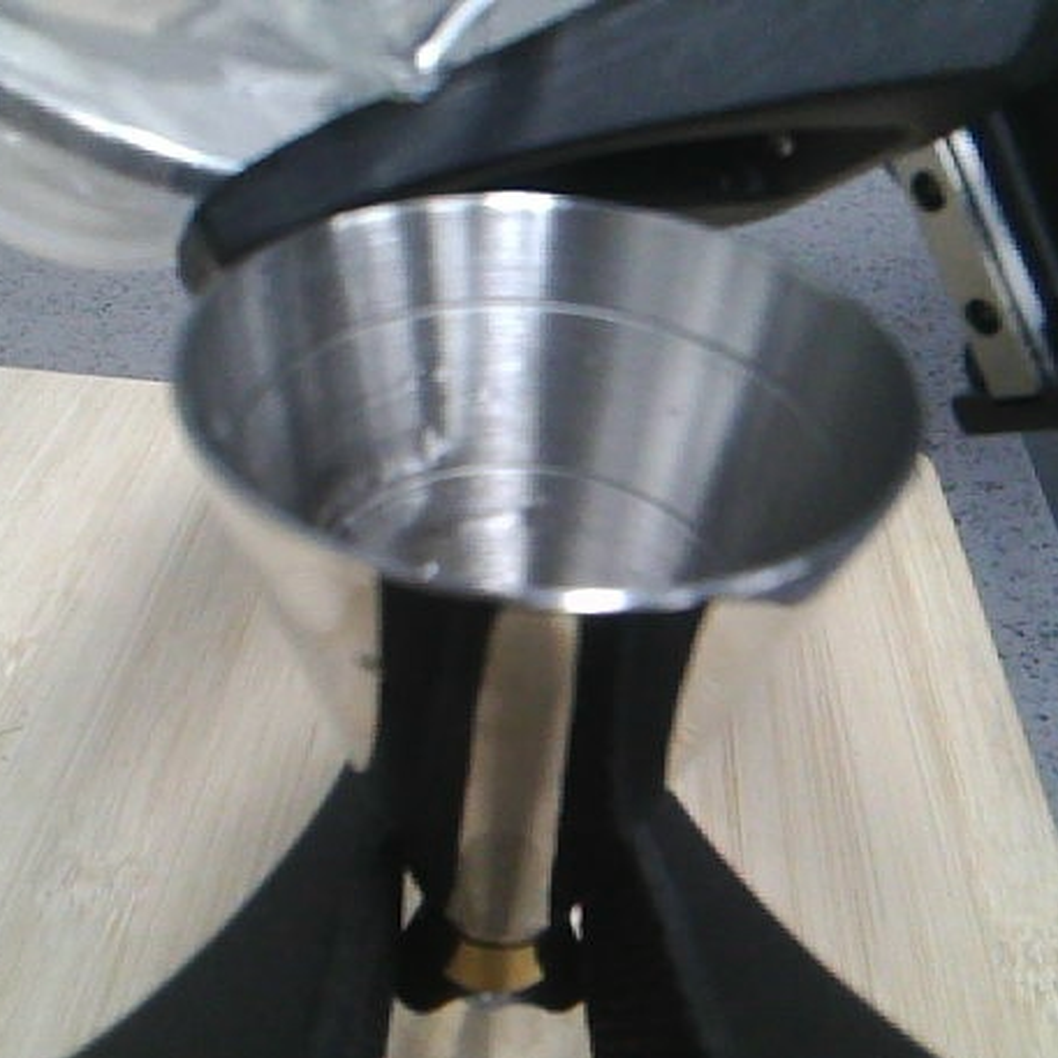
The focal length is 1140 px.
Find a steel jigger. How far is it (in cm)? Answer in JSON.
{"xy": [540, 450], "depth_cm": 9.6}
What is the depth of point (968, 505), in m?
0.315
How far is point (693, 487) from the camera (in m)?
0.093
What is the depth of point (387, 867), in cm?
9.2
